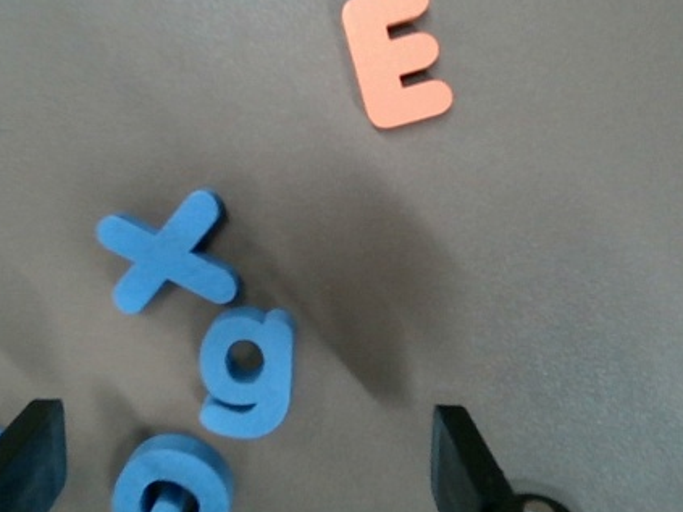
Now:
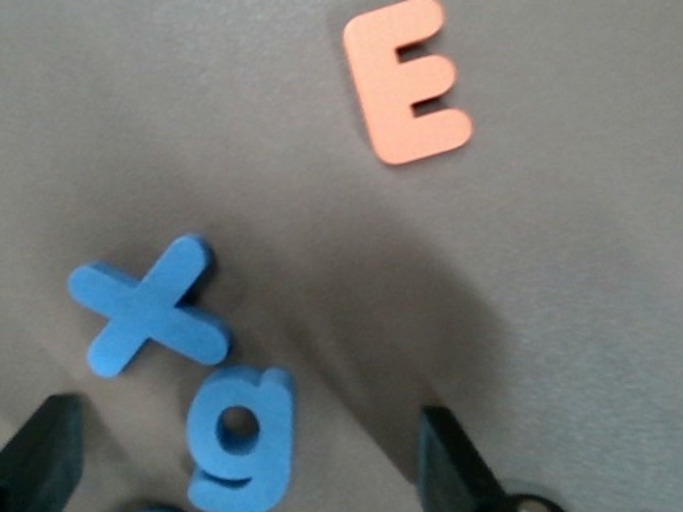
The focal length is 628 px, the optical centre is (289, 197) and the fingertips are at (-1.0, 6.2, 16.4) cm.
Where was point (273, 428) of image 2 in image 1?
[276, 361]
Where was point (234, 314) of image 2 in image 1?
[243, 260]
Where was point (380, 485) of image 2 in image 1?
[368, 414]
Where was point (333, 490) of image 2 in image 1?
[327, 417]
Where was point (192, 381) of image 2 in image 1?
[205, 318]
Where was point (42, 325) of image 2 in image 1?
[73, 269]
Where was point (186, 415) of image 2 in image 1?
[199, 348]
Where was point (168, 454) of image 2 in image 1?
[183, 382]
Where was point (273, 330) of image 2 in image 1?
[277, 275]
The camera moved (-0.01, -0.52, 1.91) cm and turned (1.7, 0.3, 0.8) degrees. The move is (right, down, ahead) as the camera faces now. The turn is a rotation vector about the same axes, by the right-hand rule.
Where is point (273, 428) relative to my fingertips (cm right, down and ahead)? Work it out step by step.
Same point in image 1: (276, 361)
Lens distortion: small
Corrected for the turn = (276, 361) rotated by (-1.7, -0.3, -0.8) degrees = (275, 381)
Disparity in y = 381 − 428 = -47 px
Pixels from centre = 381 − 197 = 184 px
Depth = (focal length × move down − pixels from centre × move ahead) / disparity = (628 × (-0.52) − 184 × 1.91) / (-47) = (-326.56 − 351.44) / (-47) = -678 / (-47) = 14.4 cm
Right of the camera = (x − centre x) × depth / focal length = (273 − 289) × 14.4 / 628 = -0.4 cm
Down from the camera = (y − centre y) × depth / focal length = (428 − 197) × 14.4 / 628 = 5.3 cm
Offset = (right, down, depth) − fingertips = (-0.4, 5.3, 14.4) − (-1.0, 6.2, 16.4) = (0.6, -0.9, -2.0) cm
Would the fingertips close on that exact spot? maybe
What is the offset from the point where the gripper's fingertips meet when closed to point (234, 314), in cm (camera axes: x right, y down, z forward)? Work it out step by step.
Same point in image 1: (243, 260)
Lens distortion: small
Corrected for the turn = (243, 260) rotated by (-1.7, -0.3, -0.8) degrees = (241, 280)
Disparity in y = 280 − 314 = -34 px
Pixels from centre = 280 − 197 = 83 px
Depth = (focal length × move down − pixels from centre × move ahead) / disparity = (628 × (-0.52) − 83 × 1.91) / (-34) = (-326.56 − 158.53) / (-34) = -485.09 / (-34) = 14.3 cm
Right of the camera = (x − centre x) × depth / focal length = (234 − 289) × 14.3 / 628 = -1.3 cm
Down from the camera = (y − centre y) × depth / focal length = (314 − 197) × 14.3 / 628 = 2.7 cm
Offset = (right, down, depth) − fingertips = (-1.3, 2.7, 14.3) − (-1.0, 6.2, 16.4) = (-0.3, -3.5, -2.1) cm
Would the fingertips close on that exact spot? no
